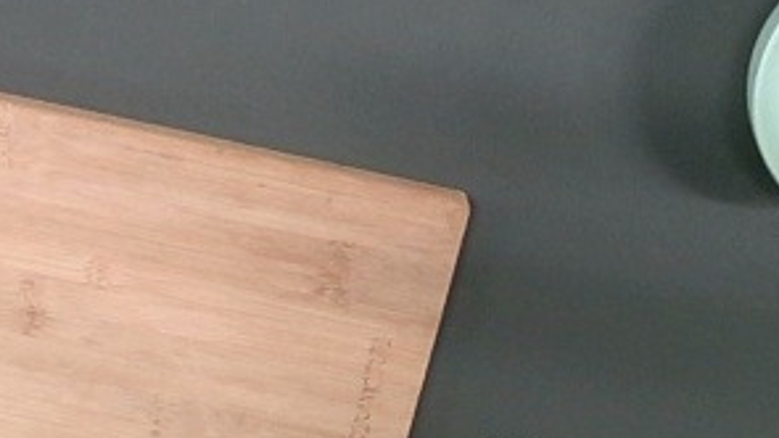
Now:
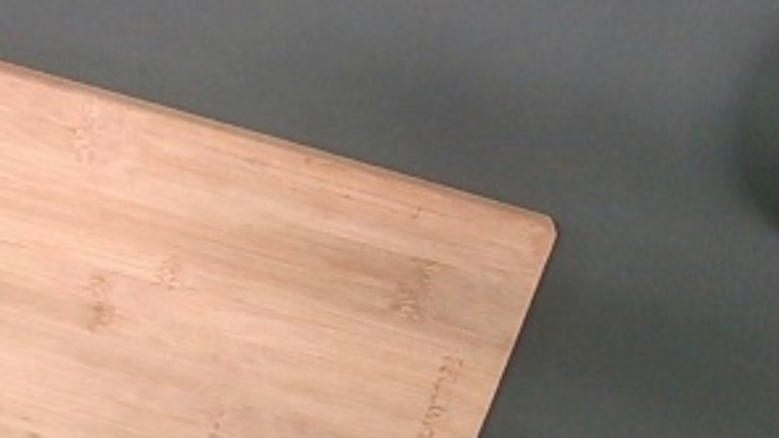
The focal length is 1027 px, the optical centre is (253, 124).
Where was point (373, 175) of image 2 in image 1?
[286, 162]
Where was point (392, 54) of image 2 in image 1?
[294, 41]
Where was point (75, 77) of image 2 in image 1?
out of view
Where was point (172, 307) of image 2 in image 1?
[103, 306]
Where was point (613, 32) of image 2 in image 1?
[508, 5]
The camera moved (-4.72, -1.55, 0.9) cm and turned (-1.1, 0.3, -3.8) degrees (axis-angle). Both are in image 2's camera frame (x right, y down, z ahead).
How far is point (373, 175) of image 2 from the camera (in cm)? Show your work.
In image 1: (286, 162)
Lens distortion: small
Without the rotation = (286, 162) rotated by (1.1, -0.3, 3.8) degrees = (279, 144)
Disparity in x = 279 - 373 = -94 px
Pixels from centre = 279 - 253 = 26 px
Depth = (focal length * move right - pixels from centre * move ahead) / disparity = (1027 * (-4.72) - 26 * 0.9) / (-94) = (-4847.44 - 23.4) / (-94) = -4870.84 / (-94) = 51.8 cm
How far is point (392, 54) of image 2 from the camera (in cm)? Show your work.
In image 1: (294, 41)
Lens distortion: small
Without the rotation = (294, 41) rotated by (1.1, -0.3, 3.8) degrees = (295, 24)
Disparity in x = 295 - 392 = -97 px
Pixels from centre = 295 - 253 = 42 px
Depth = (focal length * move right - pixels from centre * move ahead) / disparity = (1027 * (-4.72) - 42 * 0.9) / (-97) = (-4847.44 - 37.8) / (-97) = -4885.24 / (-97) = 50.4 cm
